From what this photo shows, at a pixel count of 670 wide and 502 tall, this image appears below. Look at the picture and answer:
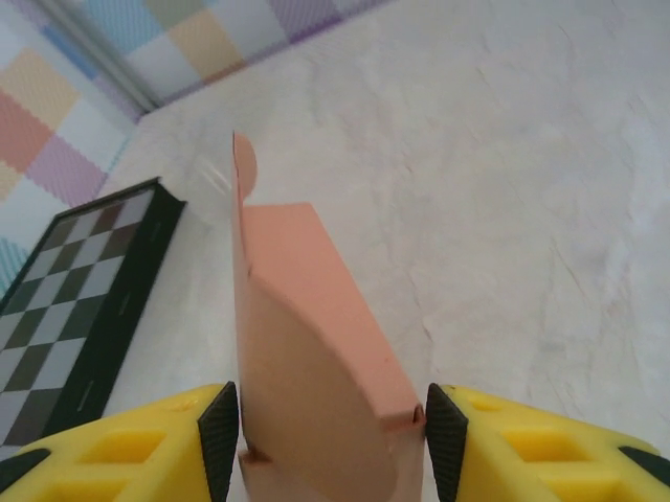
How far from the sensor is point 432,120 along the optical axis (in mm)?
340

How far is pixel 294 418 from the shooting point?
0.318 feet

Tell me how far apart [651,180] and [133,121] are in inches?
29.40

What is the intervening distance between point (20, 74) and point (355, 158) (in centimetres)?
51.9

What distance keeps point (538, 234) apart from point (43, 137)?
2.091ft

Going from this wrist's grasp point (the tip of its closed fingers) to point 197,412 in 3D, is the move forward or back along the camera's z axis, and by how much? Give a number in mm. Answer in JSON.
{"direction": "back", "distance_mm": 19}

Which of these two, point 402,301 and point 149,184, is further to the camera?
point 149,184

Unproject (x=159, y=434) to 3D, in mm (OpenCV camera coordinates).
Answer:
(-28, 30, 68)

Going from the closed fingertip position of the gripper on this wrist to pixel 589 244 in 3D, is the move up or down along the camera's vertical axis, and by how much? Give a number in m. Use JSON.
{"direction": "up", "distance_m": 0.040}

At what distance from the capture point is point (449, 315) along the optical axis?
0.773ft

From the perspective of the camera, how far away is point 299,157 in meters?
0.400

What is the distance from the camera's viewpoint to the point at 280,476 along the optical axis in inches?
3.88

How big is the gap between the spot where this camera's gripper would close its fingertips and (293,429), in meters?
0.012

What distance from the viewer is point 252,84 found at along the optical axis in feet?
1.821

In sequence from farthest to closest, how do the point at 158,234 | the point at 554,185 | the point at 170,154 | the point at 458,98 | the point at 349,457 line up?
1. the point at 170,154
2. the point at 158,234
3. the point at 458,98
4. the point at 554,185
5. the point at 349,457

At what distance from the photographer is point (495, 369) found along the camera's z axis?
207 millimetres

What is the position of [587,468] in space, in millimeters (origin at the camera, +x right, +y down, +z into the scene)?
(36, 30, 57)

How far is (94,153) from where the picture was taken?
0.637 metres

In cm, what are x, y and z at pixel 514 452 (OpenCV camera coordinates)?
(2.8, 3.0, 6.2)

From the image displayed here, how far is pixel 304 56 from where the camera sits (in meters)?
0.528

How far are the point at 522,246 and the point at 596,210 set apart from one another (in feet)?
0.144

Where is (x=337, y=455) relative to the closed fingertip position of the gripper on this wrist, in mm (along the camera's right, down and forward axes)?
(1, 12, 1)

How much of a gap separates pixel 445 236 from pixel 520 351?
0.089m

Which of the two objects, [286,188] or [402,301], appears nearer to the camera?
[402,301]

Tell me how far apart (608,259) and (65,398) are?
1.196ft

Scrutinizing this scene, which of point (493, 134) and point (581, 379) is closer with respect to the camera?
point (581, 379)

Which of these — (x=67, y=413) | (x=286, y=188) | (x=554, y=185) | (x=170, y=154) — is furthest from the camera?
(x=170, y=154)
